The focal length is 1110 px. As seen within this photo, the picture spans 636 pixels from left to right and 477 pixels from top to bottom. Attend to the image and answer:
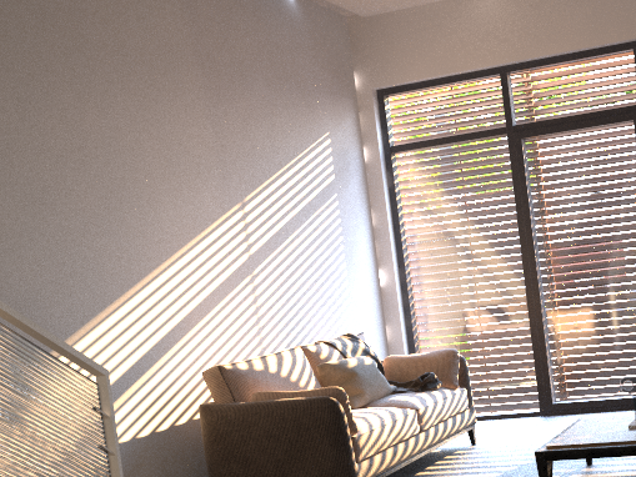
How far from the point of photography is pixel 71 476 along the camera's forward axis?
4211 millimetres

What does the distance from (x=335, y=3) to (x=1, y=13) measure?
343 centimetres

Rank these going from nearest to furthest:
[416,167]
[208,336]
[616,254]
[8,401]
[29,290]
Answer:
[8,401], [29,290], [208,336], [616,254], [416,167]

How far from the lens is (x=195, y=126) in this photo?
23.6 feet

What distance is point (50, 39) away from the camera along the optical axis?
238 inches

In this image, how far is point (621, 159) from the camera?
877 centimetres

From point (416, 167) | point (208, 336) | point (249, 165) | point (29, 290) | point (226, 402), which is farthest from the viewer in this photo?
point (416, 167)

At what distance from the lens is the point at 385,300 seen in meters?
9.49

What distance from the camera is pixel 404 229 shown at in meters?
9.60

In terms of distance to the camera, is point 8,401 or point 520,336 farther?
point 520,336

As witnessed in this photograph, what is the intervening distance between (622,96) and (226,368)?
421 cm

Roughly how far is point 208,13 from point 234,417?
280cm

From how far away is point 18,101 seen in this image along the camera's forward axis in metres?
5.73

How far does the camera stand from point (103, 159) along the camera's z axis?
6.28m

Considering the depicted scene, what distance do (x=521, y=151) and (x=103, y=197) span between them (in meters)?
4.03

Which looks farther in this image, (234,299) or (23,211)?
(234,299)

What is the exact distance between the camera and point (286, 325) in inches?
311

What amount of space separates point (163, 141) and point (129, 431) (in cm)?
178

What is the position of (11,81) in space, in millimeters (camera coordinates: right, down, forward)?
(-1490, -759, 5717)

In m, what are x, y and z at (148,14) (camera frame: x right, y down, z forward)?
(-1.00, -1.33, 6.89)

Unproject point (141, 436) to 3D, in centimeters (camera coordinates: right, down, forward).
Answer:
(-97, 110, 621)

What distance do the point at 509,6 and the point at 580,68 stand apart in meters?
0.76

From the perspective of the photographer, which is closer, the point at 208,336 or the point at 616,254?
the point at 208,336
